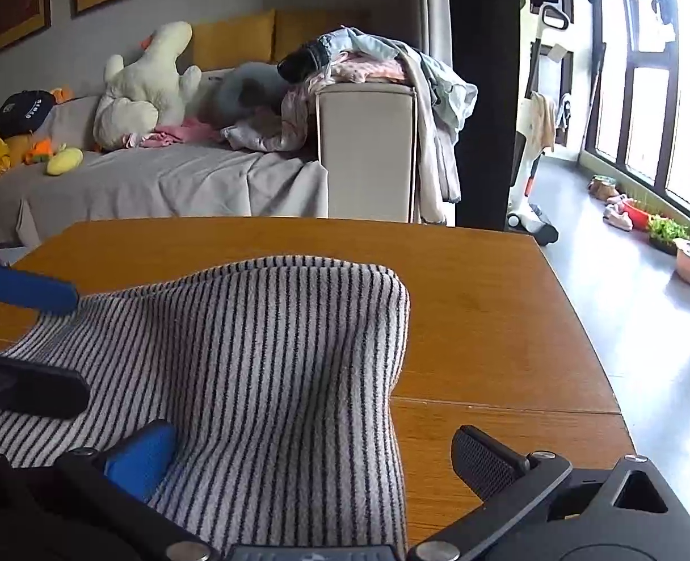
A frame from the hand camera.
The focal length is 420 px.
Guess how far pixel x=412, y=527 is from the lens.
156 mm
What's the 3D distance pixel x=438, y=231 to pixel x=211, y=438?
361 mm
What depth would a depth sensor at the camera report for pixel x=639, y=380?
1031 mm
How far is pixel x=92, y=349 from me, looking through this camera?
167 mm
